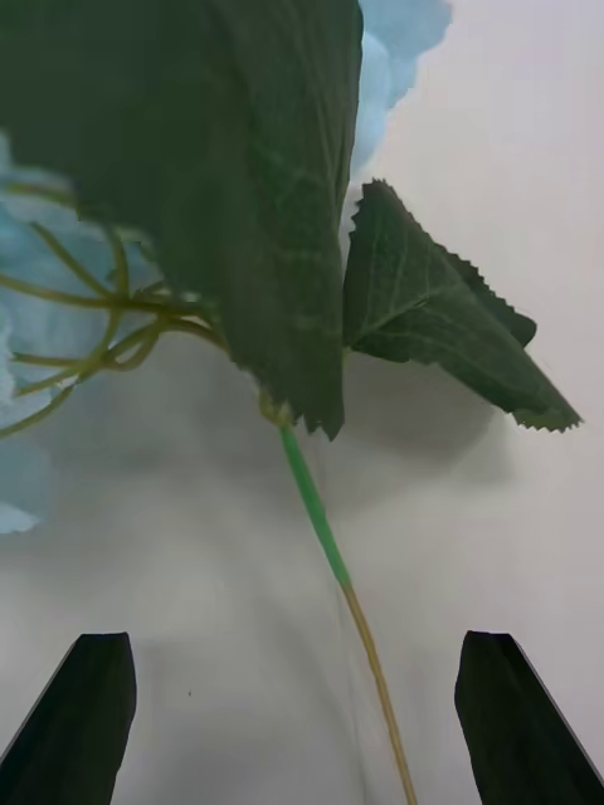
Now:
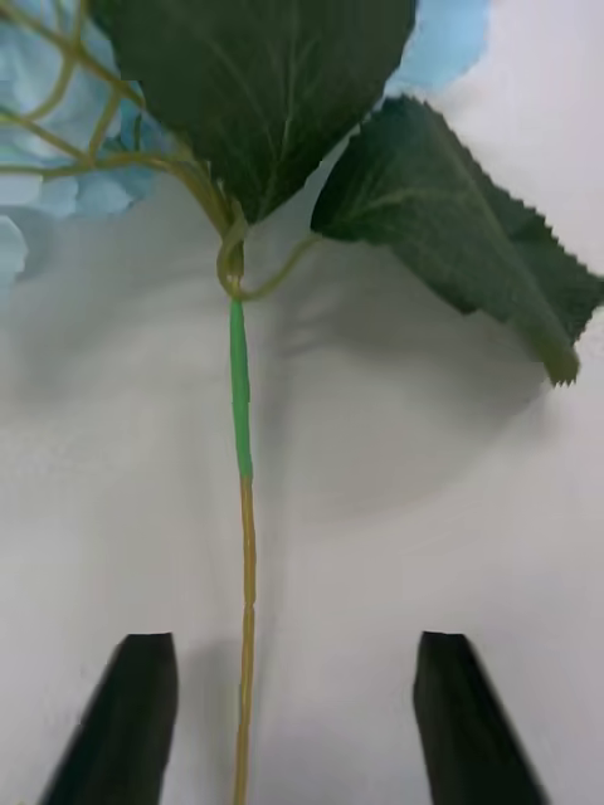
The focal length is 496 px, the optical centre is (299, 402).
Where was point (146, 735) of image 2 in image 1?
on the gripper
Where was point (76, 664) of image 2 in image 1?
out of view
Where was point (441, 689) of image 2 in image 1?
on the gripper
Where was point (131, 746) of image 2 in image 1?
on the gripper
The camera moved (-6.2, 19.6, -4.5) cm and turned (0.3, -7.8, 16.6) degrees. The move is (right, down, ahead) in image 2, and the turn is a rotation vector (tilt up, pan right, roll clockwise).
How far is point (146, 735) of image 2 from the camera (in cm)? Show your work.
Same point in image 1: it moves with the camera, so can't triangulate
Depth ≈ 8.0 cm
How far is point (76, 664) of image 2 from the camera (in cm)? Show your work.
Same point in image 1: out of view, so can't triangulate
Depth ≈ 11.6 cm
